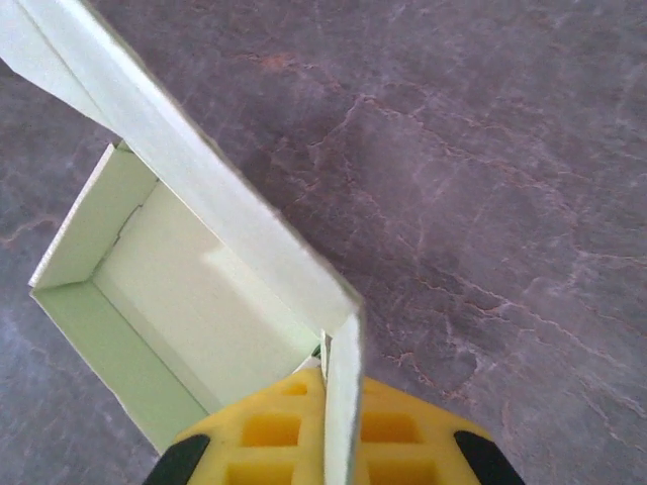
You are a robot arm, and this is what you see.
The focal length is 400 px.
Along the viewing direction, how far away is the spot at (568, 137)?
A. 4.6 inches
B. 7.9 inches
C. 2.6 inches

B

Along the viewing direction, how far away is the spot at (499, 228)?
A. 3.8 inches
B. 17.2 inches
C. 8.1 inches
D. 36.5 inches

C

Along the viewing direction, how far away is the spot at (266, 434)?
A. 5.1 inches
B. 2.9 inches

B

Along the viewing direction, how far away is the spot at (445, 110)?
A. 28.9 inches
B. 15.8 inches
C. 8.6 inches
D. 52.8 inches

C

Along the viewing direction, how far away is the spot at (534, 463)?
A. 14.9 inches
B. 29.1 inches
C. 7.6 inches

C

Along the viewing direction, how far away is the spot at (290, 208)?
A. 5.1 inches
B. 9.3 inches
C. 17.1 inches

B

